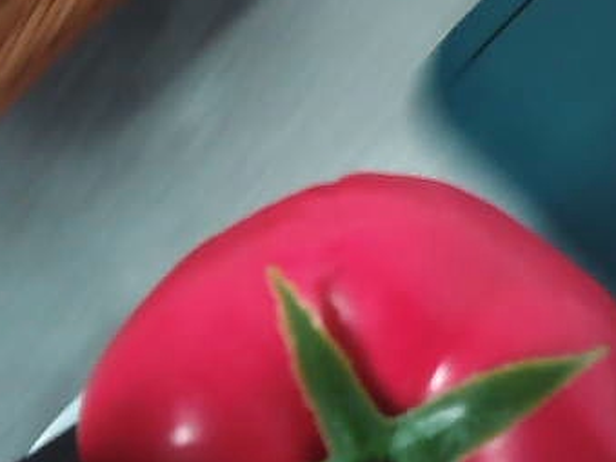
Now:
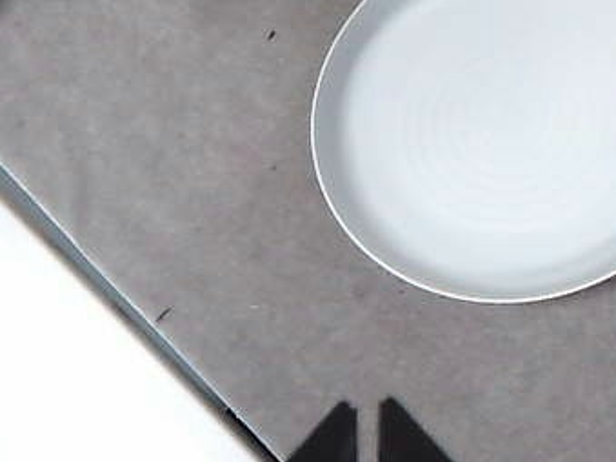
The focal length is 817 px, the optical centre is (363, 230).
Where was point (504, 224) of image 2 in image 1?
out of view
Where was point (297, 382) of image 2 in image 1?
out of view
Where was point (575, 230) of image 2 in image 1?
out of view
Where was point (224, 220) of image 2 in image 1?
out of view
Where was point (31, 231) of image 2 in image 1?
out of view
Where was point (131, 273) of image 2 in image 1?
out of view
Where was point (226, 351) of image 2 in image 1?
out of view
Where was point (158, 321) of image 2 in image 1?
out of view
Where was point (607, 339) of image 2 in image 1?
out of view
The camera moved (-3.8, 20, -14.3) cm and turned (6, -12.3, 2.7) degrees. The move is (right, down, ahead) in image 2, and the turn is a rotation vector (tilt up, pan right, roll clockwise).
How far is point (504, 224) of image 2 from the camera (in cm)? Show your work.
In image 1: out of view, so can't triangulate
Depth by eye ≈ 36.5 cm
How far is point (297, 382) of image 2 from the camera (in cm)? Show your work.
In image 1: out of view, so can't triangulate
Depth by eye ≈ 37.5 cm
